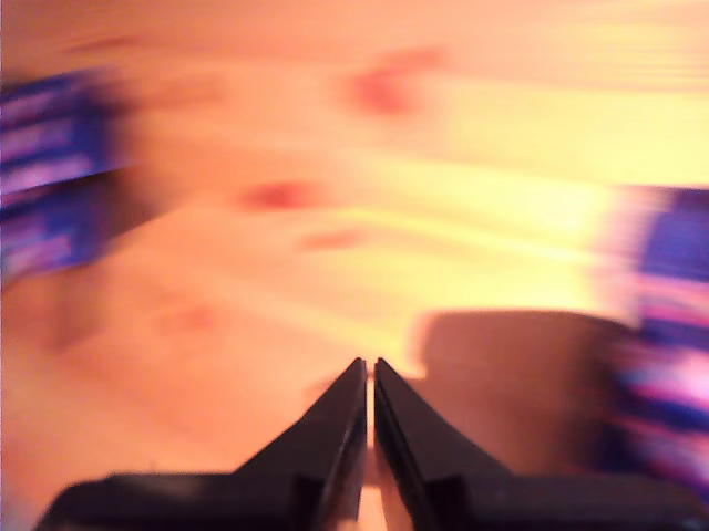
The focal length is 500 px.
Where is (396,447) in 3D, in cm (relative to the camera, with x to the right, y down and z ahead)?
(0.6, 3.4, 9.3)

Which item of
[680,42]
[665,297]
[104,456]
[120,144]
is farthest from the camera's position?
[120,144]

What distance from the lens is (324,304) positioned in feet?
0.85

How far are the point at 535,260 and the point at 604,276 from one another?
1.10 inches

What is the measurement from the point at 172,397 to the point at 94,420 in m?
0.06

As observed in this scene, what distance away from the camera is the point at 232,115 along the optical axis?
1.016ft

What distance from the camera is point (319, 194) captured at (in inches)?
10.80

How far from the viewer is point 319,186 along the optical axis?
275 mm

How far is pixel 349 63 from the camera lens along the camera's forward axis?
28.5 centimetres

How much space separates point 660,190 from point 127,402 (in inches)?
11.61

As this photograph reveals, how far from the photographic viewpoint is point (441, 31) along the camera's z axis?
267 millimetres

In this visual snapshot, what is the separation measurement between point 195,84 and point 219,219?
0.10 m

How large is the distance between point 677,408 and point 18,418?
1.208ft

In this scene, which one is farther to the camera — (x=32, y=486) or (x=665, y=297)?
(x=32, y=486)

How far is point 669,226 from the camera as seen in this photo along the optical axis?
0.680ft

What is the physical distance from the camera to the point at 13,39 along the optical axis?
415 mm

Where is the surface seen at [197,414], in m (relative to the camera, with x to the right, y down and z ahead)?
(-0.089, 0.081, 0.275)

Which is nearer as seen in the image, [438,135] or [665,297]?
[665,297]

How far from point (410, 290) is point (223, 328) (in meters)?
0.11

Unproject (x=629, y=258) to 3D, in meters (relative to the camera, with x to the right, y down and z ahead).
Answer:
(0.111, -0.003, 0.210)

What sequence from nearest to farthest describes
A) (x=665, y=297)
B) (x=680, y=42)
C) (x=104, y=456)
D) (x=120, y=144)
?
(x=665, y=297)
(x=680, y=42)
(x=104, y=456)
(x=120, y=144)

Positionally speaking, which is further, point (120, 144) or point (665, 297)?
point (120, 144)

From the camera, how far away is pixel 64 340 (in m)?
0.32
